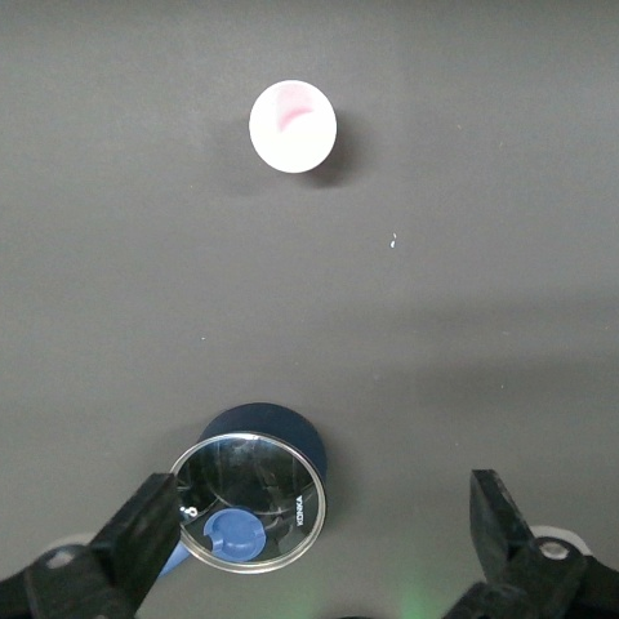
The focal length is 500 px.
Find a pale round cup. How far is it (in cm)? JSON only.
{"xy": [292, 127], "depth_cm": 46.9}
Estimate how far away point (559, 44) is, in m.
0.49
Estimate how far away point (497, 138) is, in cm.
51.5
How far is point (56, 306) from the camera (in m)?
0.56
